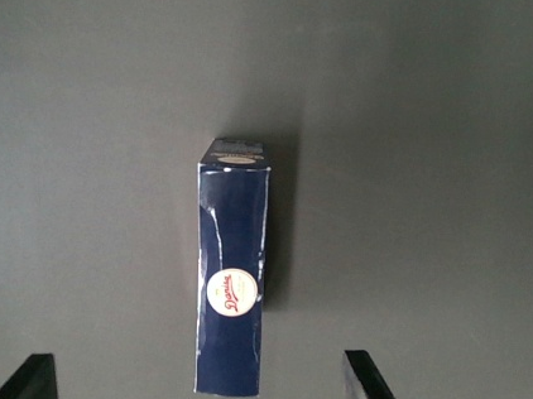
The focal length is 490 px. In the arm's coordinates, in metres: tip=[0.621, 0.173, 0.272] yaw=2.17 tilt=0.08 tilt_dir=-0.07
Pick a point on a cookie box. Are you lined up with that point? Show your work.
Cookie box: at (230, 278)
Where the gripper would land: (218, 239)
Gap right in the picture ≈ 0.007 m
Gap up in the picture ≈ -0.023 m
Picture right, in the arm's axes = (cos(yaw), sin(yaw)) = (cos(2.17), sin(2.17)) = (-0.564, 0.826)
Picture up, in the arm's axes = (-sin(yaw), cos(yaw)) = (-0.826, -0.564)
Move = gap right × picture right + gap up × picture up = 0.007 × (-0.564, 0.826) + (-0.023) × (-0.826, -0.564) = (0.015, 0.019) m
Goal = tip + move = (0.621, 0.173) + (0.015, 0.019) = (0.636, 0.192) m
Distance to move = √(0.015² + 0.019²) = 0.024 m
Lined up (within 0.02 m)? 0.024 ≥ 0.02, so no
